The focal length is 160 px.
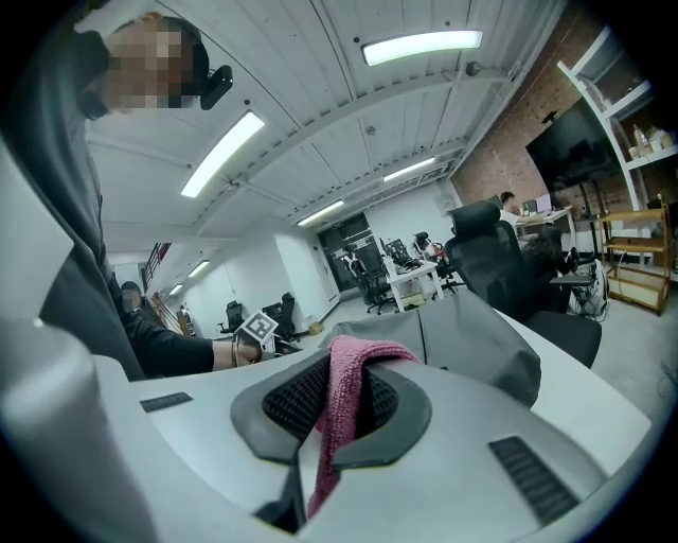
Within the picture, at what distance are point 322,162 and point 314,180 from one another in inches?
20.80

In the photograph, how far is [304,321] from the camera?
11.259ft

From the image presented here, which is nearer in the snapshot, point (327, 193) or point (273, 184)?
point (273, 184)

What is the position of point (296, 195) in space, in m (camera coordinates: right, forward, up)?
(-0.860, 3.329, 1.644)

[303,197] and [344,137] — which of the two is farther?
[303,197]

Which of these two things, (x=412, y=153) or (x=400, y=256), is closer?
(x=400, y=256)

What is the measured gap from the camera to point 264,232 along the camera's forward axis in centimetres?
357.8

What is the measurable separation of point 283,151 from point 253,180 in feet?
2.10

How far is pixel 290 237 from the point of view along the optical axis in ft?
13.72

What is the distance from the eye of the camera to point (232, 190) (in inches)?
82.51

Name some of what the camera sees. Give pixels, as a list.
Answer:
- backpack (466,329)
- cloth (344,371)

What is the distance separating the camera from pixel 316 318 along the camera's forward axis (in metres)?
3.84

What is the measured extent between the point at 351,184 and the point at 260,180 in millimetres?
2158

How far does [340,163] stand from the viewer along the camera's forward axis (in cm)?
275.4

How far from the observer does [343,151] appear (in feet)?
7.91

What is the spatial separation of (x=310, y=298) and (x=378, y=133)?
12.386 ft

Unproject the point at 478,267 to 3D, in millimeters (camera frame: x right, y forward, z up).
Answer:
(704, 633, 9)

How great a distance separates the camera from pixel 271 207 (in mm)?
3364
